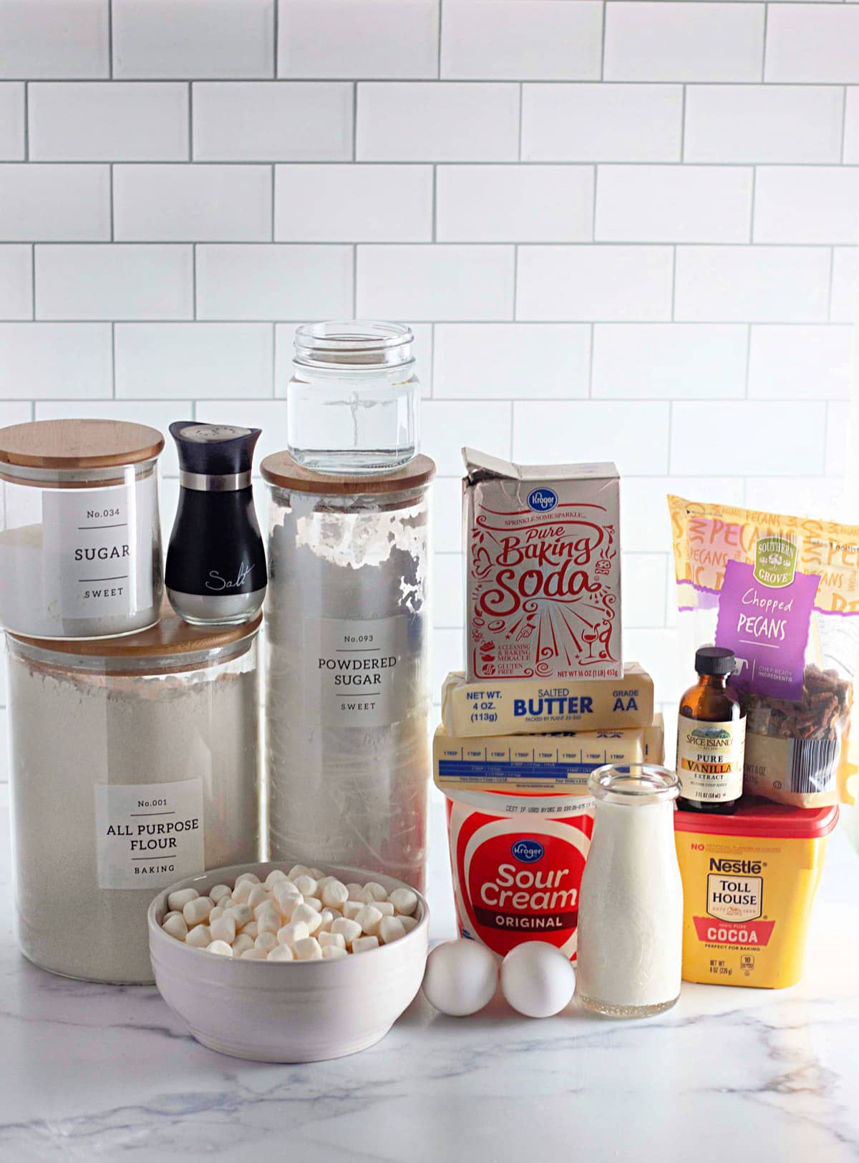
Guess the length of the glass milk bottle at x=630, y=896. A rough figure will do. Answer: 6 in.
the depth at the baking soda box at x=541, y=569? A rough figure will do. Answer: 44 in.
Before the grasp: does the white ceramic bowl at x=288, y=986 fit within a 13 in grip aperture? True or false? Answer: True.
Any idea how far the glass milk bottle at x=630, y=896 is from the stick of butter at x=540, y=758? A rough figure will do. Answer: 4 in.
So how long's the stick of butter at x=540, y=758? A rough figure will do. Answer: 5 in.
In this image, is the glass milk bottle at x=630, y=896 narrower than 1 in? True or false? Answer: False.
